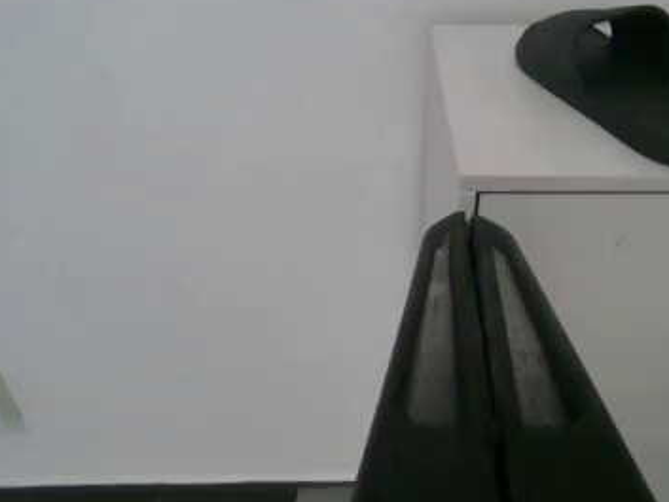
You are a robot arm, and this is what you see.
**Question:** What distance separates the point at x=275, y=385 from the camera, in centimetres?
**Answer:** 71.3

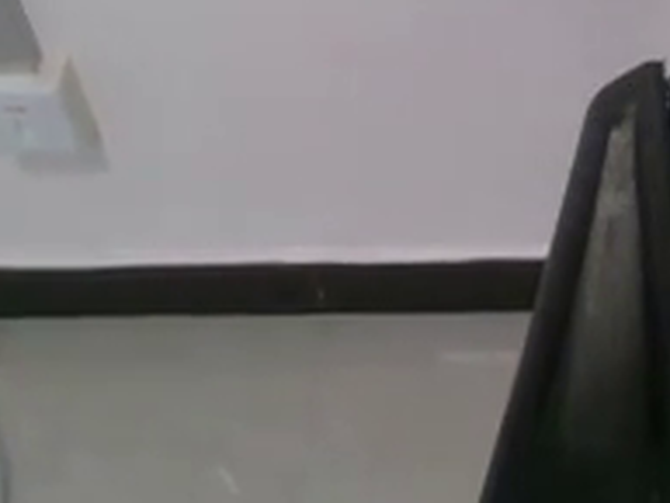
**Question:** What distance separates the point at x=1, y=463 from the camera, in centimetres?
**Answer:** 88.7

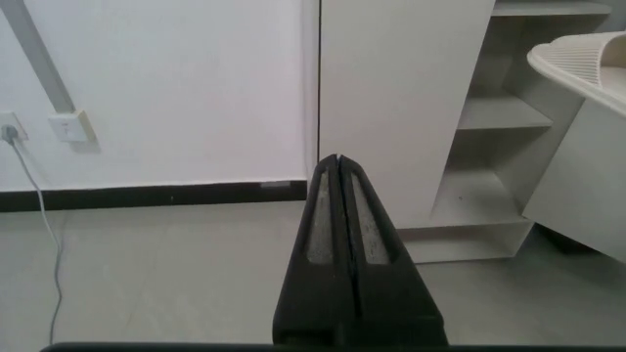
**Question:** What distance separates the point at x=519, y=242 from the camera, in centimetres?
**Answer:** 68.7

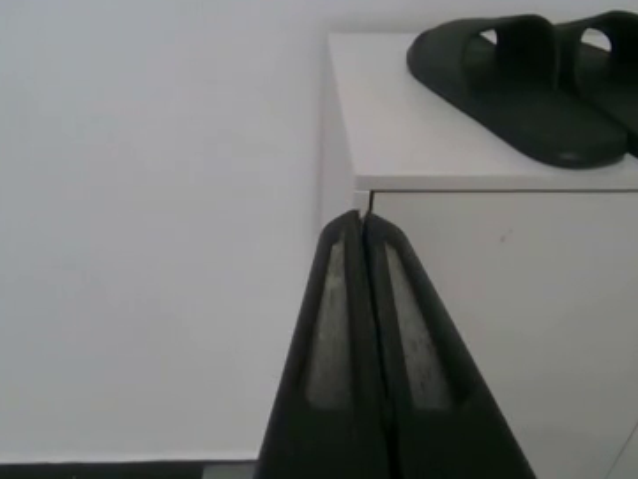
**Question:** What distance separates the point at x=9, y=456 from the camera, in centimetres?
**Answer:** 76.3

